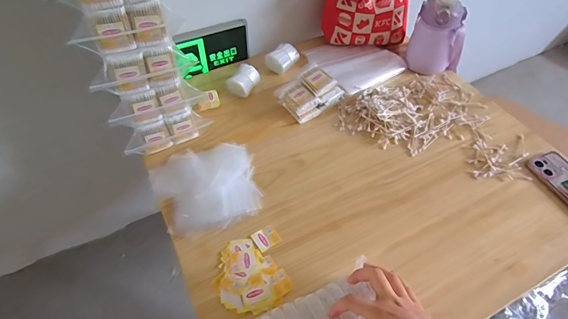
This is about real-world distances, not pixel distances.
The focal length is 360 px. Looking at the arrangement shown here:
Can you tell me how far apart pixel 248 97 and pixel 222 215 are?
0.323 meters

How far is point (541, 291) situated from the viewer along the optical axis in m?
0.936

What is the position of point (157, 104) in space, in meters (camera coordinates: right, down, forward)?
(-0.243, -0.105, 0.681)

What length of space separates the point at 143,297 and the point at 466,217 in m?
0.998

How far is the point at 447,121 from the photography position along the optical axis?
785 mm

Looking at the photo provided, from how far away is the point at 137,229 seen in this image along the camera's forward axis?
1191mm

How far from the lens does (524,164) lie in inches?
28.06

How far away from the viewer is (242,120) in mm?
810

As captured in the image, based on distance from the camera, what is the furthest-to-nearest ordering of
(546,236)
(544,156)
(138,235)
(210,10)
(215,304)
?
(138,235)
(210,10)
(544,156)
(546,236)
(215,304)

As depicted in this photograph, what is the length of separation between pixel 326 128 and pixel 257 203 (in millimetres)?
239

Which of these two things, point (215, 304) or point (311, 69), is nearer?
point (215, 304)

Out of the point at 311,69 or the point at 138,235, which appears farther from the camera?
the point at 138,235

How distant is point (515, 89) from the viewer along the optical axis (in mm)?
1851

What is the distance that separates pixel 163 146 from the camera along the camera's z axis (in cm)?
75.6

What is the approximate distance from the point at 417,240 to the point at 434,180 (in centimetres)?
13.3

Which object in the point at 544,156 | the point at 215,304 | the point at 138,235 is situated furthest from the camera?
the point at 138,235

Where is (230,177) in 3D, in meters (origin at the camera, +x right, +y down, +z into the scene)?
(-0.101, 0.034, 0.675)

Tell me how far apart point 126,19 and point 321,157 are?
1.400 feet

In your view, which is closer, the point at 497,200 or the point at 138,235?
the point at 497,200

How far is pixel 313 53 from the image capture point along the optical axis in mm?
945

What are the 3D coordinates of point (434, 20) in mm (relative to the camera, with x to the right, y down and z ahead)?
(349, -321, 839)

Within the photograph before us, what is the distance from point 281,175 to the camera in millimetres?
710

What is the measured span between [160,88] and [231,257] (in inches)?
13.17
